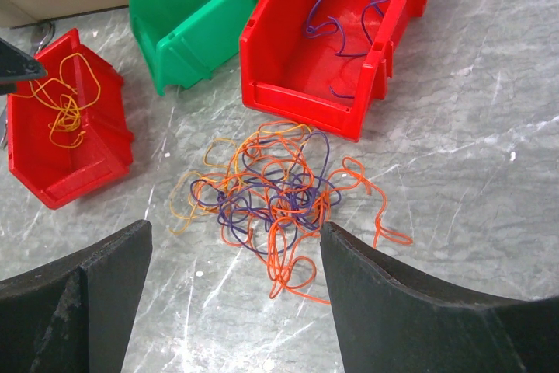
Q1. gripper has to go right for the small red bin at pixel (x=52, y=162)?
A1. no

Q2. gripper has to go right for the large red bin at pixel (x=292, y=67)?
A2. yes

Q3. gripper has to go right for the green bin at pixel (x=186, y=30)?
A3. no

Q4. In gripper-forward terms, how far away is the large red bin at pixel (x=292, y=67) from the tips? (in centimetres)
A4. 24.2

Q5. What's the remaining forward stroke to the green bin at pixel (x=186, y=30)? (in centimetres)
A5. 23.9

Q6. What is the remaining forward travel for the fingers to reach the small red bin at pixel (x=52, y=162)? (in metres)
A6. 0.214

